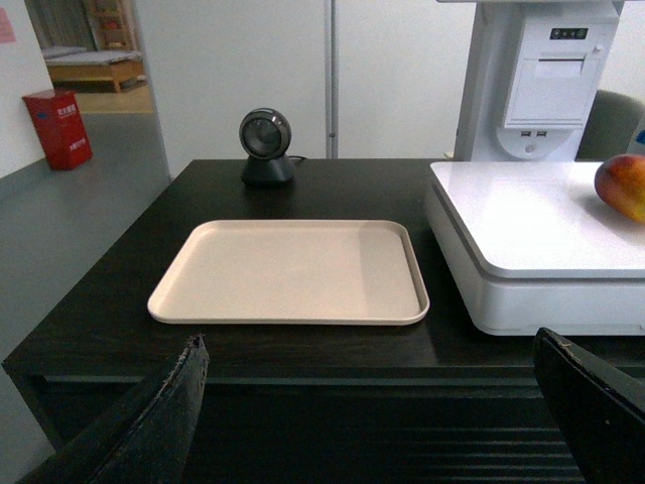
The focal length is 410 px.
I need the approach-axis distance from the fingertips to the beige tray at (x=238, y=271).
Approx. 34.3 cm
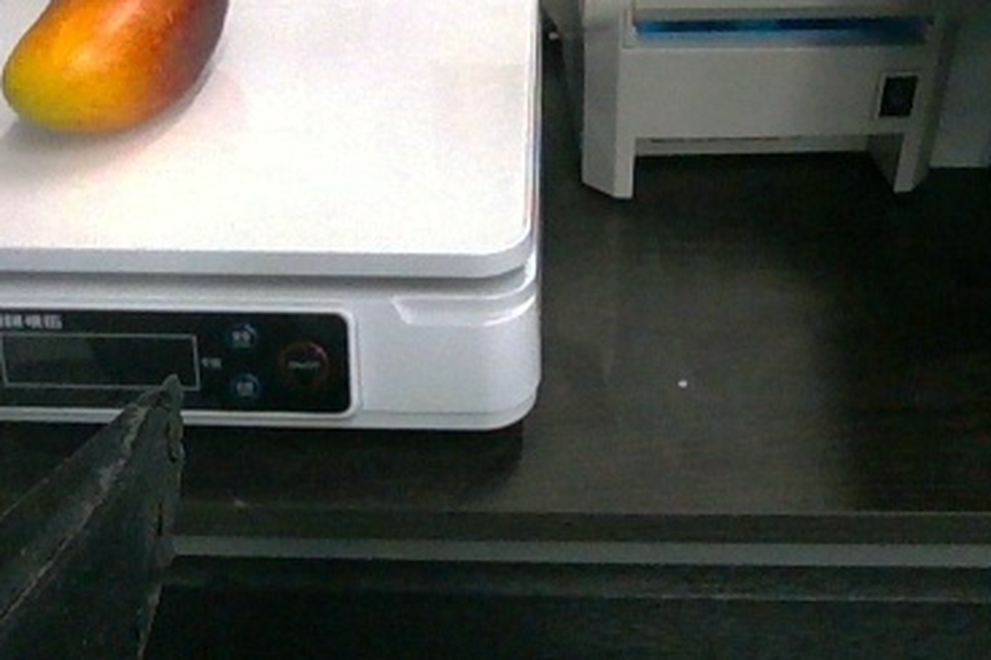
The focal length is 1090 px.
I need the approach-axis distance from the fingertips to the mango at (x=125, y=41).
Approx. 28.7 cm
